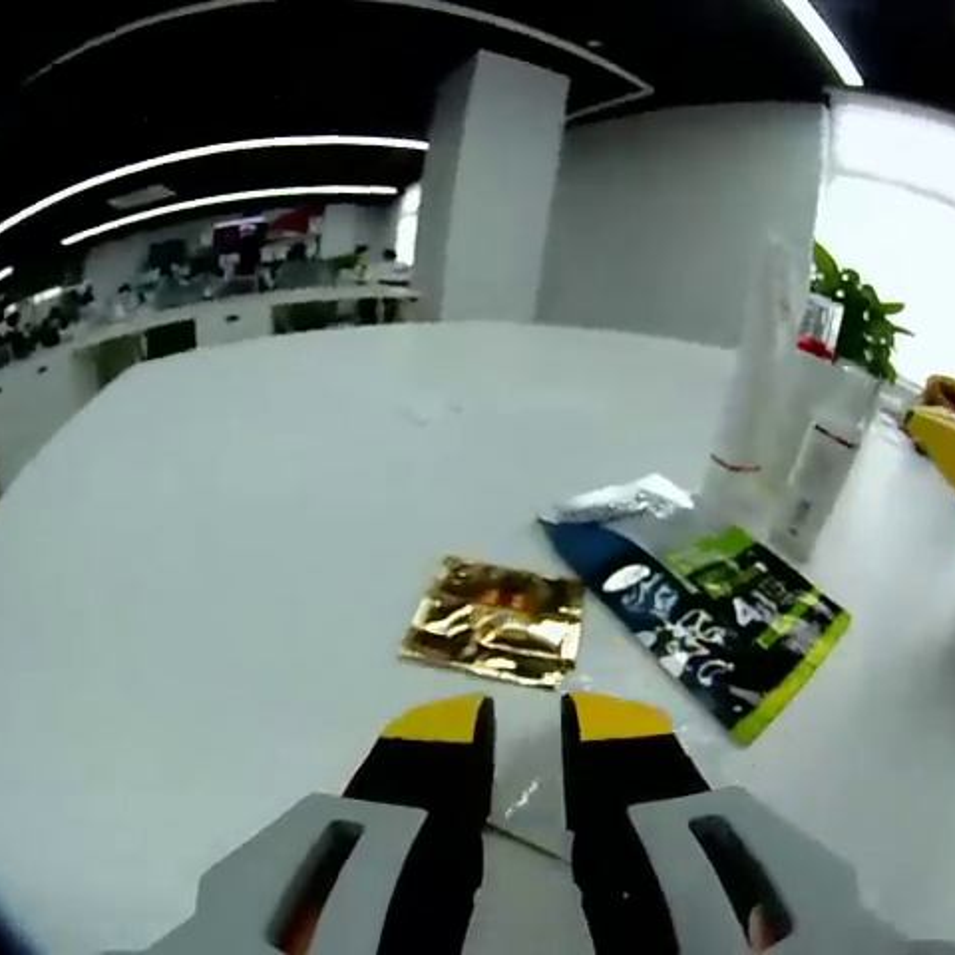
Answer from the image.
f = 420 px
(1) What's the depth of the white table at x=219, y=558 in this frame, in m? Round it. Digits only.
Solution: 0.17
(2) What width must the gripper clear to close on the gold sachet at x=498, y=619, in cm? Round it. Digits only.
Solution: 7
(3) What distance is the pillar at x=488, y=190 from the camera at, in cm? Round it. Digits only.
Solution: 212
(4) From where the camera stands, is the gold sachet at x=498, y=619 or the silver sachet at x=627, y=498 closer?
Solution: gold sachet
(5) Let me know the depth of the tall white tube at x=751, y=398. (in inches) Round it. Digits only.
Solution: 9
